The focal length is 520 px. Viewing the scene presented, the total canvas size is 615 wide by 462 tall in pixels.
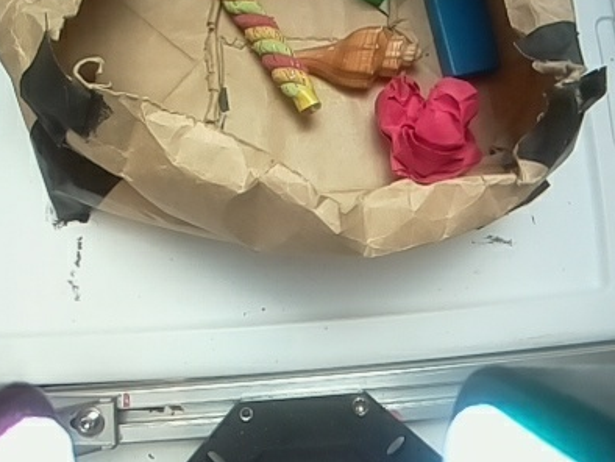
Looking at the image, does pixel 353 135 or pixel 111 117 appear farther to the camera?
pixel 353 135

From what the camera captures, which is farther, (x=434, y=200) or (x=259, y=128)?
(x=259, y=128)

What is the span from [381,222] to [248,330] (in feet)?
0.391

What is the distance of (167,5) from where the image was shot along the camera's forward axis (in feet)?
0.962

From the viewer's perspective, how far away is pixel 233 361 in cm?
28.0

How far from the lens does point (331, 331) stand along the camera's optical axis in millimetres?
287

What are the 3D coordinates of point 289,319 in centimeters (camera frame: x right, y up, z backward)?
(-0.9, -4.9, -28.5)

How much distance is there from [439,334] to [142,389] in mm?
167

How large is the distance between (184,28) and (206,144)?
0.149 metres

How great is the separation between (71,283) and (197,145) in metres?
0.148

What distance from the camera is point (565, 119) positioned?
0.656 feet

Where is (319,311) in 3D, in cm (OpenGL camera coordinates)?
(0.7, -4.4, -28.7)

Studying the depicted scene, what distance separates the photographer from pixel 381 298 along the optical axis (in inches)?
11.46

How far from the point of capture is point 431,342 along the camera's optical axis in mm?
292

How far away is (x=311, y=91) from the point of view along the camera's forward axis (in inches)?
10.95

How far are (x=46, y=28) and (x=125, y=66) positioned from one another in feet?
0.344

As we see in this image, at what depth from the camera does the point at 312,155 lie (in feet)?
0.963

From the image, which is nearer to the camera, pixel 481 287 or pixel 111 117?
pixel 111 117

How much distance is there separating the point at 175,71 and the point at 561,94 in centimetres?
19.7

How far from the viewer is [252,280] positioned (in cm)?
28.5

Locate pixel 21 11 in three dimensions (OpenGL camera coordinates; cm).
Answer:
(-11.1, 8.7, -18.6)
